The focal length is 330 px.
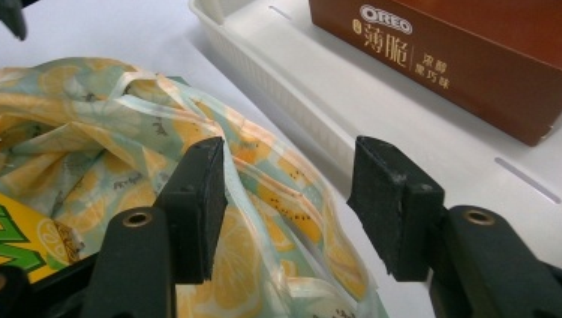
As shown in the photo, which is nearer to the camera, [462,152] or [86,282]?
[86,282]

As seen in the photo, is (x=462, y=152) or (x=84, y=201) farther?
(x=84, y=201)

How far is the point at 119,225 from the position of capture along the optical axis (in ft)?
0.213

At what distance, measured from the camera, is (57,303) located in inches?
2.40

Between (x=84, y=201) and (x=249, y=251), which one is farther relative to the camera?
(x=84, y=201)

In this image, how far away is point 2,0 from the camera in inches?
5.42

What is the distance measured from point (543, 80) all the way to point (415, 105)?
7.1cm

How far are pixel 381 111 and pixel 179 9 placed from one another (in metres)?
0.249

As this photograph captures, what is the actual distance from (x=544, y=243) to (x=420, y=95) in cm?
10.8

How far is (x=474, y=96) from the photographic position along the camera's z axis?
0.630 feet

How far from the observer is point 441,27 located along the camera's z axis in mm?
179

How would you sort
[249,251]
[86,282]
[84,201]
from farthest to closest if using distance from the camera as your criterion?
[84,201], [249,251], [86,282]

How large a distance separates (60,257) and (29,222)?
26 millimetres

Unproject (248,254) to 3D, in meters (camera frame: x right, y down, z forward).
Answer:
(-0.013, 0.037, 0.127)

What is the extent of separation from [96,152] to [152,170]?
0.103 meters

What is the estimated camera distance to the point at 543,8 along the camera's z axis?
166mm

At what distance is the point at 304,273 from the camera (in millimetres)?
147

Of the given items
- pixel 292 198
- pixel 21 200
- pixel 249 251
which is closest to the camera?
pixel 249 251

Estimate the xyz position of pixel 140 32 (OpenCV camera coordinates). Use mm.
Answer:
(-147, -132, 332)

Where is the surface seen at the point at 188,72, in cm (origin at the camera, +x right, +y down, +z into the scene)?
(-8.2, -7.6, 28.2)

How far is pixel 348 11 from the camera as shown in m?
0.230

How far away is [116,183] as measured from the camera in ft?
0.744

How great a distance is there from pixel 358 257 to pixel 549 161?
136 millimetres
